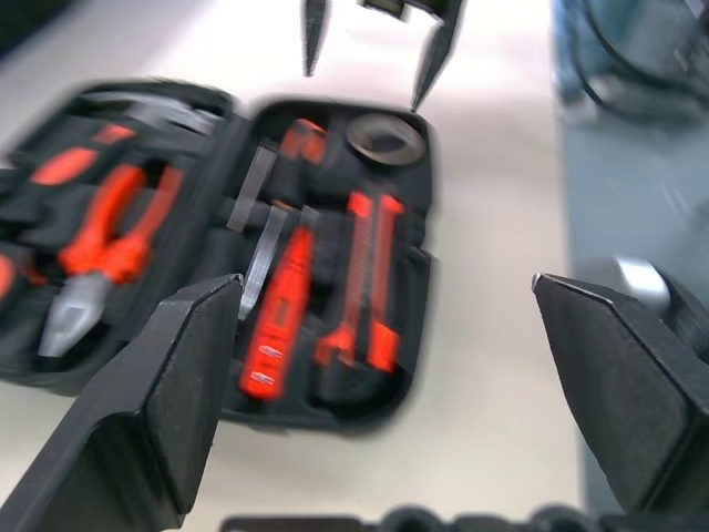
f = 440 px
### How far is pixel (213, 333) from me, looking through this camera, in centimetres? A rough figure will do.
8cm

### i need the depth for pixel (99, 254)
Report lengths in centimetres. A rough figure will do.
25cm

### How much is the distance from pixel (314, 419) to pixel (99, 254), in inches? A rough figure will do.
6in

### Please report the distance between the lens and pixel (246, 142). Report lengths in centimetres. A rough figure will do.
32cm

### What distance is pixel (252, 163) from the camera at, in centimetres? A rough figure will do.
31cm

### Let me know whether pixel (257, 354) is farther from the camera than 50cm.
no

